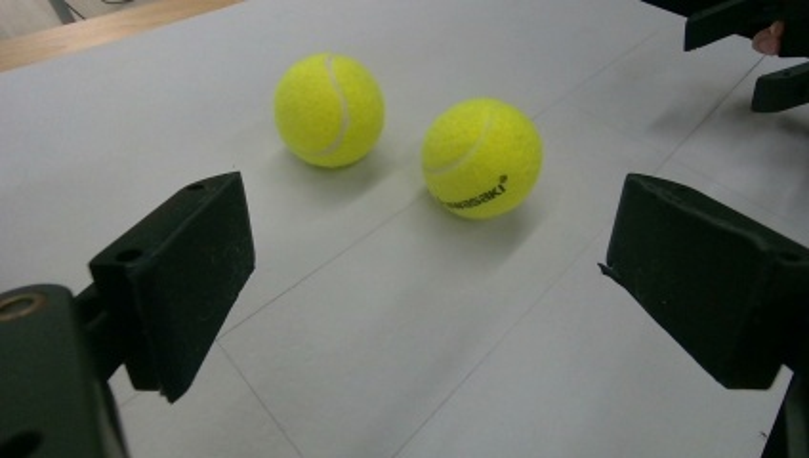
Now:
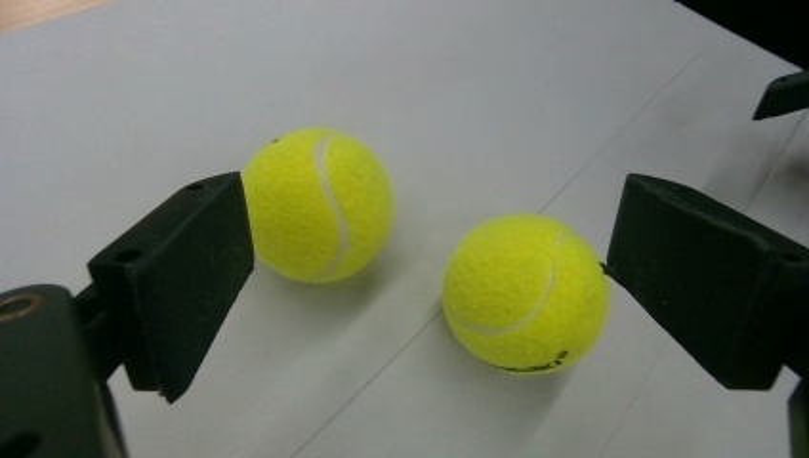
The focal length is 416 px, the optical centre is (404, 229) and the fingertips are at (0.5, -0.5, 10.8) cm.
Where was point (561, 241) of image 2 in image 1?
[498, 103]
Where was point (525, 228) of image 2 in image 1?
[473, 99]
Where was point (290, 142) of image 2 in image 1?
[308, 60]
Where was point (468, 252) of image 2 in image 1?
[434, 122]
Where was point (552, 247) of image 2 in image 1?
[491, 104]
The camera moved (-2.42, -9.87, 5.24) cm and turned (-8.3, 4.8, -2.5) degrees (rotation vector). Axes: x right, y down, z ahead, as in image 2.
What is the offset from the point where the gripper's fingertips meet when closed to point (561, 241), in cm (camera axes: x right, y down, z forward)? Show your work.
In image 1: (498, 103)
Lens distortion: small
Without the rotation = (498, 103) rotated by (8.3, -4.8, 2.5) degrees = (473, 40)
Disparity in y = 40 - 241 = -201 px
Pixels from centre = 40 - 229 = -189 px
Depth = (focal length × move down - pixels from centre × move ahead) / disparity = (416 × (-9.87) - (-189) × 5.24) / (-201) = (-4105.92 - (-990.36)) / (-201) = -3115.56 / (-201) = 15.5 cm
Right of the camera = (x - centre x) × depth / focal length = (561 - 404) × 15.5 / 416 = 5.8 cm
Down from the camera = (y - centre y) × depth / focal length = (241 - 229) × 15.5 / 416 = 0.4 cm
From the fingertips = (right, down, depth) - fingertips = (5.8, 0.4, 15.5) - (0.5, -0.5, 10.8) = (5.3, 0.9, 4.7) cm
If I closed now, would that point be between the fingertips? no
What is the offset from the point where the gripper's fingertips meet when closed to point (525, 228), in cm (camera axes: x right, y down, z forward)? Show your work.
In image 1: (473, 99)
Lens distortion: small
Without the rotation = (473, 99) rotated by (8.3, -4.8, 2.5) degrees = (448, 34)
Disparity in y = 34 - 228 = -194 px
Pixels from centre = 34 - 229 = -195 px
Depth = (focal length × move down - pixels from centre × move ahead) / disparity = (416 × (-9.87) - (-195) × 5.24) / (-194) = (-4105.92 - (-1021.8)) / (-194) = -3084.12 / (-194) = 15.9 cm
Right of the camera = (x - centre x) × depth / focal length = (525 - 404) × 15.9 / 416 = 4.6 cm
Down from the camera = (y - centre y) × depth / focal length = (228 - 229) × 15.9 / 416 = 0.0 cm
From the fingertips = (right, down, depth) - fingertips = (4.6, 0.0, 15.9) - (0.5, -0.5, 10.8) = (4.1, 0.5, 5.1) cm
If I closed now, would that point be between the fingertips? no
